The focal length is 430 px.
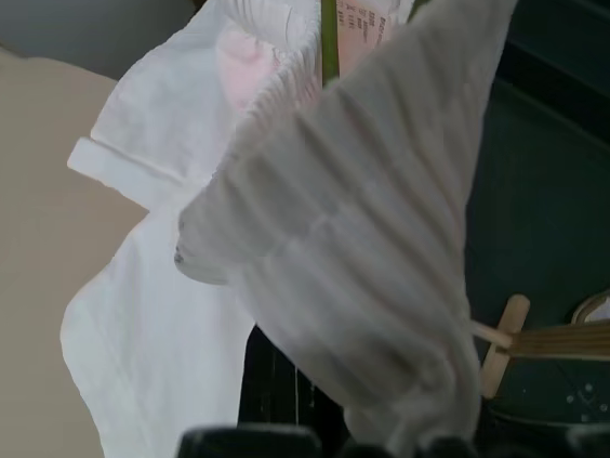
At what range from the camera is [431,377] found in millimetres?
85

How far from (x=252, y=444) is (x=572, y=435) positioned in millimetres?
40

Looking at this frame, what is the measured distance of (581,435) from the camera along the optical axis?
2.05 inches

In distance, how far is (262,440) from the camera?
53 millimetres

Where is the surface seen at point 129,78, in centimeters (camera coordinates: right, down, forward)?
(-10.6, -9.1, 25.6)

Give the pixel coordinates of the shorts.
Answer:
(337, 227)

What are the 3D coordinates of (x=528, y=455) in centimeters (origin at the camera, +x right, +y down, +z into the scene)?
(2.8, 2.9, 5.3)

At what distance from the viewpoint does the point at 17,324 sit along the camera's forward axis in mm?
340

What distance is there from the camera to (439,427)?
0.077m

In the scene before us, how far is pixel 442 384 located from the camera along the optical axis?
84 millimetres

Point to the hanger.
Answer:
[329,40]

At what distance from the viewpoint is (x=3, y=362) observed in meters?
0.331

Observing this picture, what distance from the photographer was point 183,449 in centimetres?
5.3
